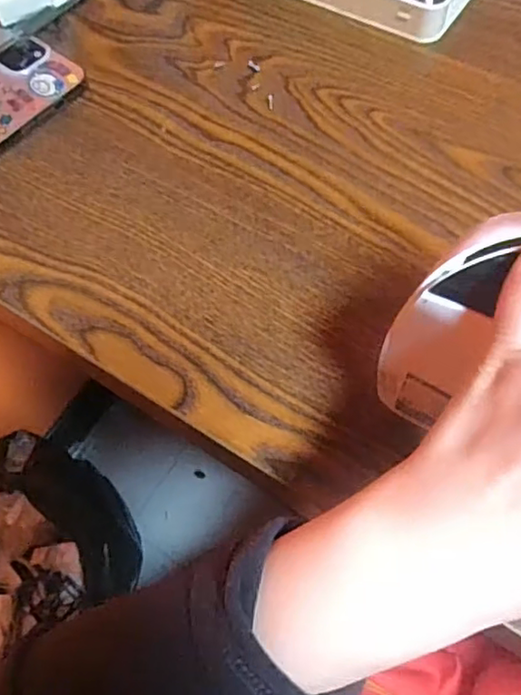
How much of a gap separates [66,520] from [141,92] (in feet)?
1.740

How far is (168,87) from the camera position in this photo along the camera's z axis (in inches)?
16.48

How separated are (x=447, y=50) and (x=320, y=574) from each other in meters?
0.390

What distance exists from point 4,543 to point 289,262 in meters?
0.594

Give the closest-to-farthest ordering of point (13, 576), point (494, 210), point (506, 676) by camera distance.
1. point (494, 210)
2. point (506, 676)
3. point (13, 576)

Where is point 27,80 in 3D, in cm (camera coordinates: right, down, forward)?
(-15.5, -17.8, 40.5)

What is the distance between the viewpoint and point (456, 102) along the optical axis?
1.334 feet

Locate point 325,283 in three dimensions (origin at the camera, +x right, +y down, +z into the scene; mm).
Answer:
(37, -36, 347)

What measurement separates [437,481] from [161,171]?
0.911 ft

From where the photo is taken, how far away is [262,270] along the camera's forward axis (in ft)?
1.154

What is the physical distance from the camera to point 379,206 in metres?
0.371

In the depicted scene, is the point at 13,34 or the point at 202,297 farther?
the point at 13,34

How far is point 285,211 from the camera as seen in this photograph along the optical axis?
0.369 meters

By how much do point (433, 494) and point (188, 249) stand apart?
0.739 ft

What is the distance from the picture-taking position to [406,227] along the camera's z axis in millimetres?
362

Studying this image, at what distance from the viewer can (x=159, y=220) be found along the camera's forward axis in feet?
1.205

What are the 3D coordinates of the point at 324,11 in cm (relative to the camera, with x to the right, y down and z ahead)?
(4.7, -24.8, 45.2)

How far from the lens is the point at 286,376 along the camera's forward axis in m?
0.323

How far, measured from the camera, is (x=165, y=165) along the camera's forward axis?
38.8cm

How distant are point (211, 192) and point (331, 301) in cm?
10.6

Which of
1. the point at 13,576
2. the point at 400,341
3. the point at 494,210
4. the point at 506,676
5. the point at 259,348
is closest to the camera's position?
the point at 400,341
